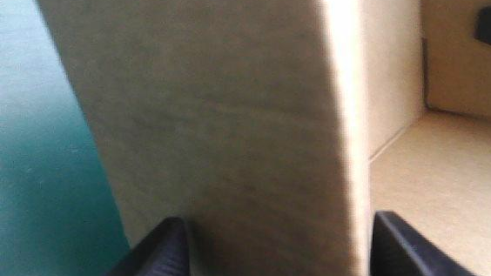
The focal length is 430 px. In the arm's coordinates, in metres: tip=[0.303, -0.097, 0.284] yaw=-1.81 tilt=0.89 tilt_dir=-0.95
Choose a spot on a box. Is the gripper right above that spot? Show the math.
Box: pixel (226, 102)
Going straight down, the gripper lands at: (72, 253)
Gap right in the image ≈ -0.032 m, after correcting for the viewing angle (in raw pixels, the point is right of the landing spot)
Gap up in the image ≈ 0.029 m
Image right, in the arm's axes = (cos(yaw), sin(yaw)) = (cos(-1.81), sin(-1.81)) = (-0.237, -0.972)
Image up, in the arm's axes = (-sin(yaw), cos(yaw)) = (0.972, -0.237)
Move = gap right × image right + gap up × image up = -0.032 × (-0.237, -0.972) + 0.029 × (0.972, -0.237) = (0.036, 0.024) m
Goal = tip + move = (0.303, -0.097) + (0.036, 0.024) = (0.339, -0.073) m
Distance to move = √(0.036² + 0.024²) = 0.043 m
Lined up (within 0.02 m)? 0.043 ≥ 0.02, so no
